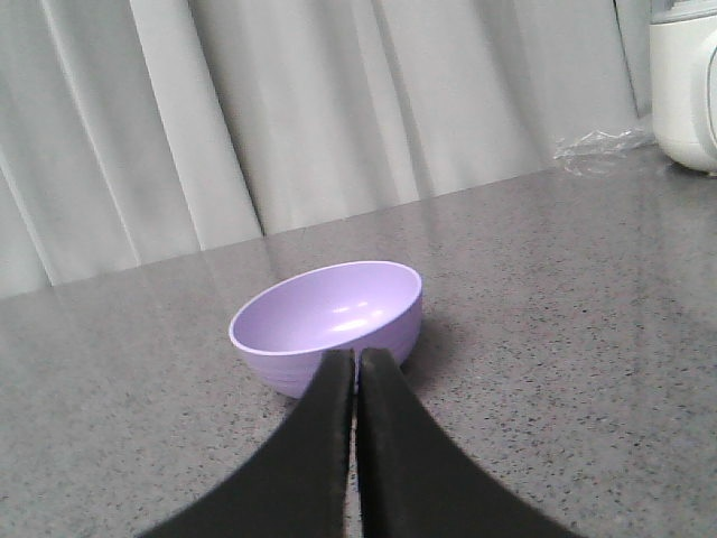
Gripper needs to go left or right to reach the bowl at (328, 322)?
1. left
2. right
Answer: 1. left
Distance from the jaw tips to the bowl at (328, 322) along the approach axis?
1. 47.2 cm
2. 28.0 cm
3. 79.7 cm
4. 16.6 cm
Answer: 2. 28.0 cm
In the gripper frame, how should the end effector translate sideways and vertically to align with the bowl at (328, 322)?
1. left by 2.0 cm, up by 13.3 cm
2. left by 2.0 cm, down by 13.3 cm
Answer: 2. left by 2.0 cm, down by 13.3 cm
